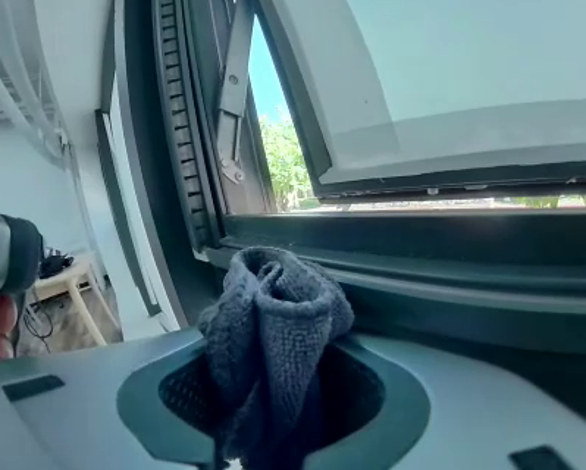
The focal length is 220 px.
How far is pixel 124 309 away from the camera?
71.13 inches

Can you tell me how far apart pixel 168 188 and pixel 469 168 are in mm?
272

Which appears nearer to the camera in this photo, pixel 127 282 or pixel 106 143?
pixel 106 143

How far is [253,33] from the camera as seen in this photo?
8.12 inches

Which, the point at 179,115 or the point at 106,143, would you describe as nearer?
the point at 179,115

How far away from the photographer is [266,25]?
0.202 meters

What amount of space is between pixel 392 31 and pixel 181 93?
22.4cm

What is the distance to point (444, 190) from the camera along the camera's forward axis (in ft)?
0.620

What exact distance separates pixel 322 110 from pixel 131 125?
8.82 inches

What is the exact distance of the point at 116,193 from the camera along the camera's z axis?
1.643 m

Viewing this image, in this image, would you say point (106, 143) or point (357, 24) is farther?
point (106, 143)

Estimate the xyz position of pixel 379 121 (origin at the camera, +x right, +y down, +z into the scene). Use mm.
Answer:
(102, -130, 229)

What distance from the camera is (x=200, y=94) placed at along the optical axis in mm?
165

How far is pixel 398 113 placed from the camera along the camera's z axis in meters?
0.212

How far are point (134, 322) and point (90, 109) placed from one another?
1.756 metres

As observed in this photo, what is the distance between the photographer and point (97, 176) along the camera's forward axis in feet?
6.066

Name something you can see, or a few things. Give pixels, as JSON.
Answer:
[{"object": "dark blue-grey cloth", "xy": [275, 317]}]

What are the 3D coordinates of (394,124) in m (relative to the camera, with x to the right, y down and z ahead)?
(0.116, -0.122, 0.220)
